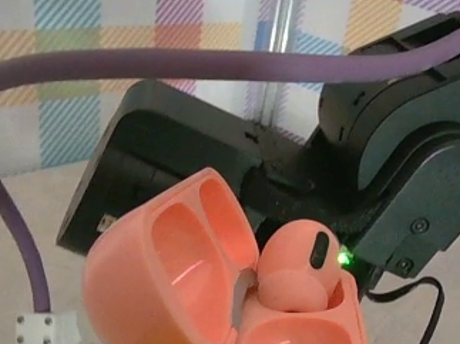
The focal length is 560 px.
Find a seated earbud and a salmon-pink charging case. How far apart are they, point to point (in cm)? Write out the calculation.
Seated earbud: pixel (296, 263), depth ~ 9.3 cm
Salmon-pink charging case: pixel (171, 289), depth ~ 6.3 cm
Gap across the image ~ 1.4 cm
Depth gap = 9.3 - 6.3 = 3.0 cm
Distance = sqrt(gap across the image**2 + depth gap**2) = sqrt(1.4**2 + 3.0**2) = 3.3 cm
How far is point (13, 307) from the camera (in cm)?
48.0
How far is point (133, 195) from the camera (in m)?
0.186
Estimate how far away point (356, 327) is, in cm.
8.0
